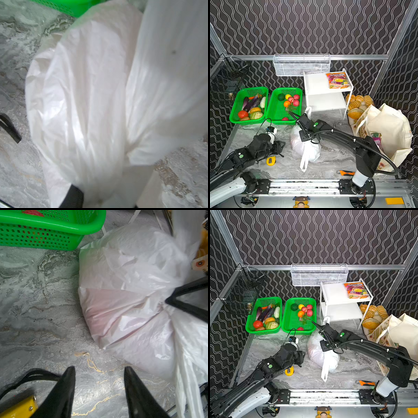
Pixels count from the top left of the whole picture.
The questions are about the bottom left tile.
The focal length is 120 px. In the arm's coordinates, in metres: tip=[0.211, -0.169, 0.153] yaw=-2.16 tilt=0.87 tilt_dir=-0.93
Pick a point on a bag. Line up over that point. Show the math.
Bag: at (126, 296)
Spot straight below the gripper: (71, 361)
Error right in the picture ≈ 0.051 m
Error up in the picture ≈ 0.084 m
Picture right, in the arm's axes = (cos(yaw), sin(yaw)) = (cos(-2.16), sin(-2.16)) = (-0.556, -0.831)
Picture up, in the arm's axes = (-sin(yaw), cos(yaw)) = (0.831, -0.556)
Move = error right × picture right + error up × picture up = 0.051 × (-0.556, -0.831) + 0.084 × (0.831, -0.556) = (0.041, -0.089) m
New position = tip + move = (0.211, -0.169) + (0.041, -0.089) = (0.252, -0.258) m
Distance to move = √(0.041² + (-0.089)²) = 0.098 m
Lined up already (within 0.02 m)? 0.098 ≥ 0.02, so no
